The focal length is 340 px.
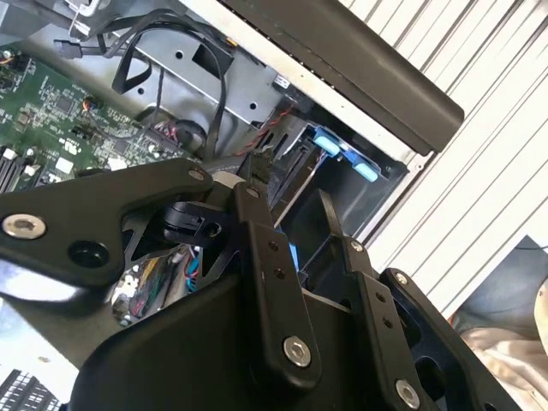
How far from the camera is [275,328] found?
0.07 m

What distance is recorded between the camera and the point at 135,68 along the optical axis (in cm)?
29.0

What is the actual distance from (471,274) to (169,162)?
1.534 ft

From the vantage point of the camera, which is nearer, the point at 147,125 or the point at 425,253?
the point at 147,125

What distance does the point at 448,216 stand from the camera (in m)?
0.41

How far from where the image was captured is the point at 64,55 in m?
0.28

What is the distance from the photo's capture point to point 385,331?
81 millimetres

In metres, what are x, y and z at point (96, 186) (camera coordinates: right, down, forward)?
(-0.043, -0.005, 0.082)

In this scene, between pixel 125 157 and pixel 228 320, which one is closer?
pixel 228 320

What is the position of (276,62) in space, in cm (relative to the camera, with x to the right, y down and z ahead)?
(0.2, -7.4, 17.4)

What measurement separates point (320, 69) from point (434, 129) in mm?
76

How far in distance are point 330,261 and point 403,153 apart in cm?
11.2

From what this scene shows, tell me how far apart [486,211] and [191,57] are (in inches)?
15.33

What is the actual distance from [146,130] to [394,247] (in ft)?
1.03

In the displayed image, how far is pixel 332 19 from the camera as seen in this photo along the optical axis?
0.17 m

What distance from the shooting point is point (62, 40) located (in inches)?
10.98

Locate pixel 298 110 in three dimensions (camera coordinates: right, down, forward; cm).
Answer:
(1.7, -6.6, 23.6)

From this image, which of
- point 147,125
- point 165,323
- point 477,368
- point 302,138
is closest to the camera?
point 165,323

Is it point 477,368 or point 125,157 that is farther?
point 125,157

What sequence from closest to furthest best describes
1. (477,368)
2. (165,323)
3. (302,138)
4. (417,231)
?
(165,323)
(477,368)
(302,138)
(417,231)

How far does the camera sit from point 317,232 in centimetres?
13.2

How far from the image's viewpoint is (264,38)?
0.17 m

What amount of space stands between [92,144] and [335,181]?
0.750 ft
